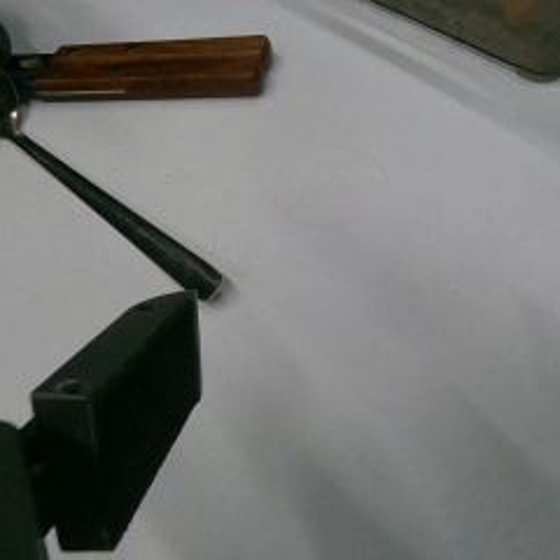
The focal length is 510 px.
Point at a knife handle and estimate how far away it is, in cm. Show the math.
Position in the image: (187, 66)
Endpoints: (37, 76), (270, 64)
Apparent span = √((270 - 37)² + (76 - 64)²) = 233 px
Actual span ≈ 9.9 cm
Depth = focal length × actual span / apparent span = 510 × 9.9 / 233 = 21.7 cm
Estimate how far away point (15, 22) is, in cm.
26.7
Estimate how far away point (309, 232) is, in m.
0.163
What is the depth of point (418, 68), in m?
0.212
